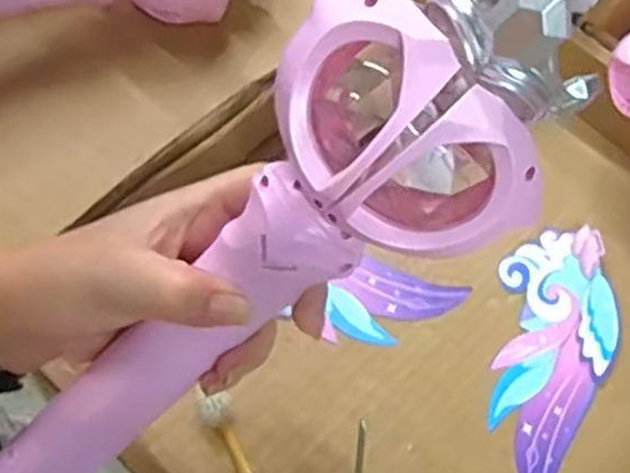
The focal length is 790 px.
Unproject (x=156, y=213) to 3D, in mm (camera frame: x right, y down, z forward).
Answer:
(-62, -9, 318)

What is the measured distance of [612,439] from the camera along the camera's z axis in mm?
445

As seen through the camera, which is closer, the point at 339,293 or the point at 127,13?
the point at 339,293

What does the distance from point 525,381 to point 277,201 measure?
0.239 metres

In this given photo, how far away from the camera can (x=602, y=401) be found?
0.458 metres

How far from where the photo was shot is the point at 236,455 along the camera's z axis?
44.3 centimetres

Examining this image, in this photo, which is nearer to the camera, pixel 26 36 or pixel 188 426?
pixel 188 426

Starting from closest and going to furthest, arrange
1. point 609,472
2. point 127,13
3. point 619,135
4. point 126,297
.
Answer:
point 126,297
point 609,472
point 619,135
point 127,13

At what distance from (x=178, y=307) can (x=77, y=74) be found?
0.325 meters

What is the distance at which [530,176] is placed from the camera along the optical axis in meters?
0.268

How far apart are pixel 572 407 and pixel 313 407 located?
0.493 ft

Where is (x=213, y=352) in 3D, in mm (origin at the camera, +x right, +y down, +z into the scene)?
(-40, 46, 321)

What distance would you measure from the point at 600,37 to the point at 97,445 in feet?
1.266

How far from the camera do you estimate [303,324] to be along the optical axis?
12.58 inches

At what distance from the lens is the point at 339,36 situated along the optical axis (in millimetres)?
257

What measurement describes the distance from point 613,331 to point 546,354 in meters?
0.044

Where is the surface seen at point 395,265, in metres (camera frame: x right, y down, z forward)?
(0.051, 0.018, 0.494)

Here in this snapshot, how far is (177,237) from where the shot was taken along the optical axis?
0.320 metres

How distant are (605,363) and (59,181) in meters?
0.363

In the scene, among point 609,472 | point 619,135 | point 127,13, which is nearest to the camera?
point 609,472

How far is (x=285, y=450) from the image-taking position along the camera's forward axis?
0.450 meters

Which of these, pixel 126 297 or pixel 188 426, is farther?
pixel 188 426

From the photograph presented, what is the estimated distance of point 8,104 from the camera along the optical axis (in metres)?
0.554
